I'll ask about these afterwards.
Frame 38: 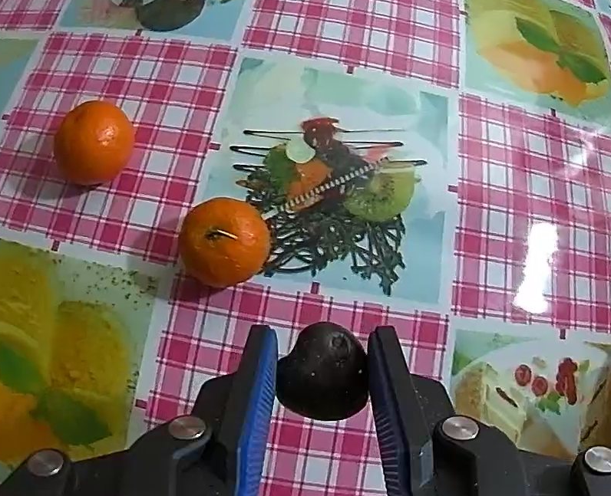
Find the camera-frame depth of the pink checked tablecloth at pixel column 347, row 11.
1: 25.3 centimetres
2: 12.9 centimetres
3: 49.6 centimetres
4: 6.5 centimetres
1

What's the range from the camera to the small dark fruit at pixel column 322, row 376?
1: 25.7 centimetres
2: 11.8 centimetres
2

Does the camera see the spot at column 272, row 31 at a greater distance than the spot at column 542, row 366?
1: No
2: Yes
2

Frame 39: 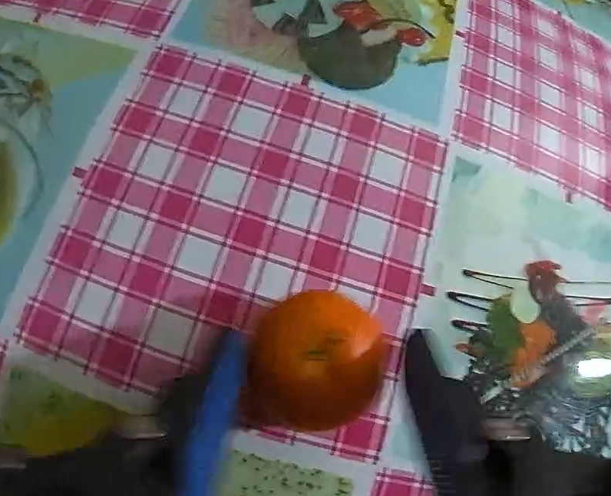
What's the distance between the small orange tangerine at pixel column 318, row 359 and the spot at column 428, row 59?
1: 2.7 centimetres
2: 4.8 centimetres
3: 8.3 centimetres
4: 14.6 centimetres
4

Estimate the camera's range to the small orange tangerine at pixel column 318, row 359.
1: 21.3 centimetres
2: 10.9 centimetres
2

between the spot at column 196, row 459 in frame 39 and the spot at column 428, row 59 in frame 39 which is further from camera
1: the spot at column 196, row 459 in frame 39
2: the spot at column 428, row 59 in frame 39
2

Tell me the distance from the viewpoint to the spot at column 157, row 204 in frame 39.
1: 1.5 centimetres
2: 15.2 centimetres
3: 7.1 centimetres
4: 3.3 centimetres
2

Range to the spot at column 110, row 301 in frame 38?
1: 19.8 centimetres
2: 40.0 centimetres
1

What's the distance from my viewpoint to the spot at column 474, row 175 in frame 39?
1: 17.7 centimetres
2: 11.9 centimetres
1

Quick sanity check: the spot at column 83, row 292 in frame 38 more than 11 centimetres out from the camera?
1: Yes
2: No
1

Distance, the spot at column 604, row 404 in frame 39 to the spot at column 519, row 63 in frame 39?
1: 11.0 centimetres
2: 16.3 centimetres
2

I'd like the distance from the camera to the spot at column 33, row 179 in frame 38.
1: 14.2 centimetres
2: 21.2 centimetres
2

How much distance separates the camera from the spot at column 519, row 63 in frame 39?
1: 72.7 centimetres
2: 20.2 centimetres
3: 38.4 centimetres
2

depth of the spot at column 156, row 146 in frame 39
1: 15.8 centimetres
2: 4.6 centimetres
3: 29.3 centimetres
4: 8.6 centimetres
1

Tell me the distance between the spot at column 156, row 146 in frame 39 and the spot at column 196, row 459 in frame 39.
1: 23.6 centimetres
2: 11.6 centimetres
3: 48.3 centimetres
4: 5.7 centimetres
2

